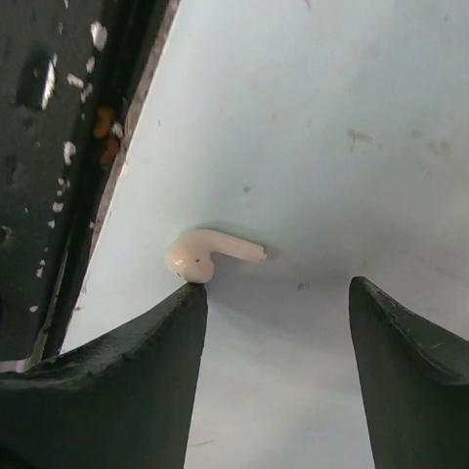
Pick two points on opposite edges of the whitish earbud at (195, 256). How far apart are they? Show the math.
Actual size ≈ 2.8 cm
Edge pixels: (168, 267), (243, 239)
Size in pixels = sqrt((243 - 168)^2 + (267 - 239)^2) = 80 px
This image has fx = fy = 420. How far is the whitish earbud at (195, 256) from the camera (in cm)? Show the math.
Depth = focal length * actual size / size in pixels = 420 * 2.8 / 80 = 14.7 cm
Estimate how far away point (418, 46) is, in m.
0.107
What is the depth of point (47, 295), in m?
0.148
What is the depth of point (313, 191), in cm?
13.1
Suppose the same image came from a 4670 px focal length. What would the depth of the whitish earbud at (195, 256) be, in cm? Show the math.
Depth = focal length * actual size / size in pixels = 4670 * 2.8 / 80 = 163.4 cm
